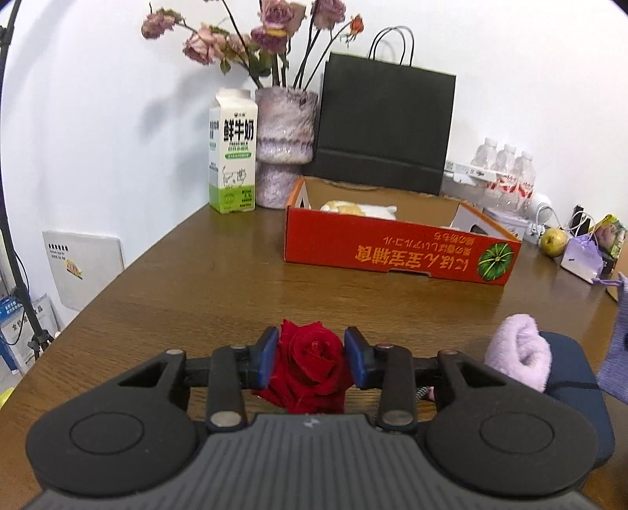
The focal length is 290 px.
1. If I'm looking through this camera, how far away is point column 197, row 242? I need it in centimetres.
Point column 197, row 242 lies at roughly 39.2 cm from the camera.
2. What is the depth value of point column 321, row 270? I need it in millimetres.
The estimated depth of point column 321, row 270 from the camera is 350 mm.
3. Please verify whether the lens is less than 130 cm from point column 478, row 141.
yep
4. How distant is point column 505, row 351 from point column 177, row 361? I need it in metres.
The 3D distance between point column 177, row 361 and point column 505, row 351 comes to 0.193 m.
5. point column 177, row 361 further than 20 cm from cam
nope
